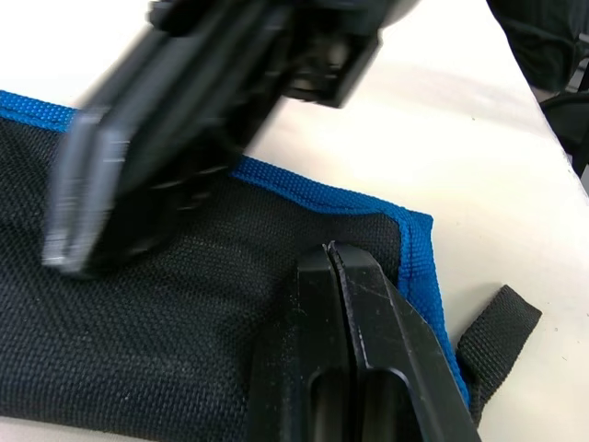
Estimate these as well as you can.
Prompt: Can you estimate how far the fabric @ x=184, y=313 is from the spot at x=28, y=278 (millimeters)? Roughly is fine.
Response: 33

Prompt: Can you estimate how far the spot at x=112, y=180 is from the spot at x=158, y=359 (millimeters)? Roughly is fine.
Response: 36

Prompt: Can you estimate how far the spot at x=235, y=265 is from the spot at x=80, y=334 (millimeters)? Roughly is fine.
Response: 35

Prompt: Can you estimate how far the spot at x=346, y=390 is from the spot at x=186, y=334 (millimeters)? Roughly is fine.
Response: 35

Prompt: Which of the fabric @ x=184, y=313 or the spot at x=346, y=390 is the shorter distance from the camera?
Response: spot at x=346, y=390

